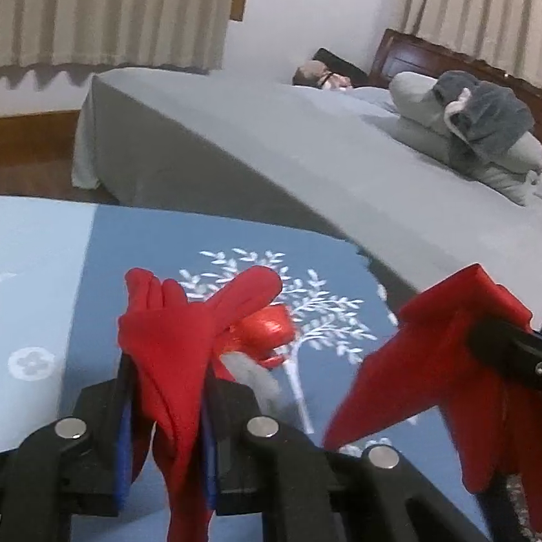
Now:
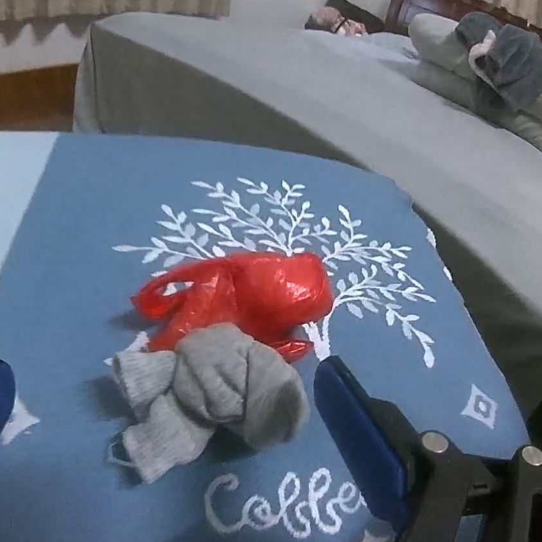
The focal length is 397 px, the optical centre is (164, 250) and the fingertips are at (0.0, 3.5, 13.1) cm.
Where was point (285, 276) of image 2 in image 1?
[266, 318]
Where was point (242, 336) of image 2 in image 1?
[248, 361]
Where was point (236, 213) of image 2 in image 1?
[233, 276]
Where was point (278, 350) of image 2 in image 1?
[265, 368]
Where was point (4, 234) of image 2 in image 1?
[69, 285]
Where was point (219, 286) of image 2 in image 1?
[223, 327]
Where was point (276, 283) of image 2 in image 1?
[260, 324]
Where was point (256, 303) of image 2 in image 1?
[247, 337]
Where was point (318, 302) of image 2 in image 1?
[286, 335]
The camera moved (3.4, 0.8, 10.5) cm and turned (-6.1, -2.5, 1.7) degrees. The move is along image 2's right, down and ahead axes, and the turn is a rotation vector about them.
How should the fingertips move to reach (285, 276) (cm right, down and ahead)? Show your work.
Match in image 1: (266, 318)
Lens distortion: small
With the camera's turn undone = (266, 318) rotated by (6.1, 2.5, -1.7) degrees = (285, 272)
Parallax in y = 272 - 276 = -4 px, too small to triangulate
Estimated depth ≈ 16.4 cm
Right of the camera ≈ 5.2 cm
Down from the camera ≈ 1.1 cm
Offset = (right, down, depth) - fingertips = (5.2, 1.1, 16.4) - (0.0, 3.5, 13.1) = (5.2, -2.4, 3.3) cm
Would the fingertips close on that exact spot? no
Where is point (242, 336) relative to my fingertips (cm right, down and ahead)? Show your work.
Match in image 1: (248, 361)
Lens distortion: too large to triangulate
Estimated depth ≈ 13.6 cm
Right of the camera ≈ 2.8 cm
Down from the camera ≈ 3.1 cm
Offset = (right, down, depth) - fingertips = (2.8, 3.1, 13.6) - (0.0, 3.5, 13.1) = (2.8, -0.4, 0.5) cm
Would the fingertips close on that exact spot? maybe
